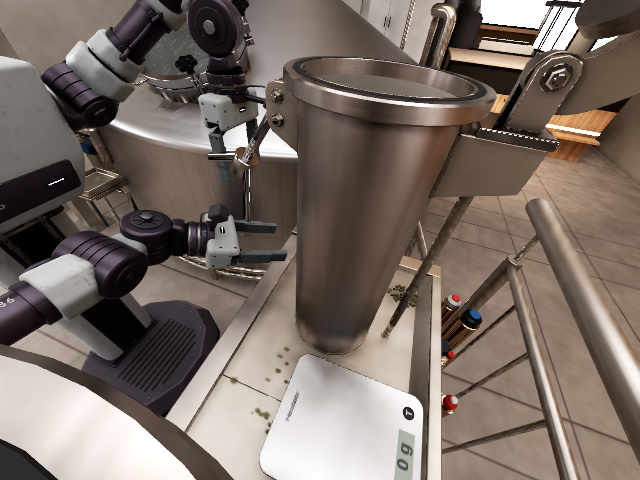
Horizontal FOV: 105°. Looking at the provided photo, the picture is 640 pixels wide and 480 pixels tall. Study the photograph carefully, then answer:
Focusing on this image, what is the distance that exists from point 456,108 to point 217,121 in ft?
1.268

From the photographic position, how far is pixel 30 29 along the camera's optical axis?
2.775 meters

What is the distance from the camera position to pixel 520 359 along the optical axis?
1.601 ft

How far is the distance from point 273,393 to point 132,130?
1.279 metres

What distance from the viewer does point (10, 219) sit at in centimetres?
46.4

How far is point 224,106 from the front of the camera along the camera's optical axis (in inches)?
15.97

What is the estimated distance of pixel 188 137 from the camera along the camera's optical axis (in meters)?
1.052

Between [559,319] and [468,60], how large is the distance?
3359 mm

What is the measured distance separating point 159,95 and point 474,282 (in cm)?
223.8

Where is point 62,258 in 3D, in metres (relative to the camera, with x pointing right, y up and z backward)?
(-0.314, -0.023, -0.298)

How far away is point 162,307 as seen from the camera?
1.193 metres

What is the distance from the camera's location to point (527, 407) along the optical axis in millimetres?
1227

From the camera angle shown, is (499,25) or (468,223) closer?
(468,223)

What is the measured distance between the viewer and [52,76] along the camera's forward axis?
48.9 centimetres

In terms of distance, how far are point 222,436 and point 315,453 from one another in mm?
141

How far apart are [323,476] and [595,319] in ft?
1.459

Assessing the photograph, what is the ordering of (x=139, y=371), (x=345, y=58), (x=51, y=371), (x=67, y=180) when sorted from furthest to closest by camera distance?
(x=139, y=371), (x=67, y=180), (x=345, y=58), (x=51, y=371)

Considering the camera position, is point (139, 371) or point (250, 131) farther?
point (139, 371)

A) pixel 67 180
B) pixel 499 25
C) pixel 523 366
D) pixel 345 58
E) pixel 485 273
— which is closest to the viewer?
pixel 345 58

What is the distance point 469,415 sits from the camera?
118.3 centimetres

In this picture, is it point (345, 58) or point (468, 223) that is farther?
point (468, 223)

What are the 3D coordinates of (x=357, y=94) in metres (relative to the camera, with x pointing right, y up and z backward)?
(0.024, 0.095, -0.159)

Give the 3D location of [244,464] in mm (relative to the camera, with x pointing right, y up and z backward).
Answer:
(-107, -318, -346)
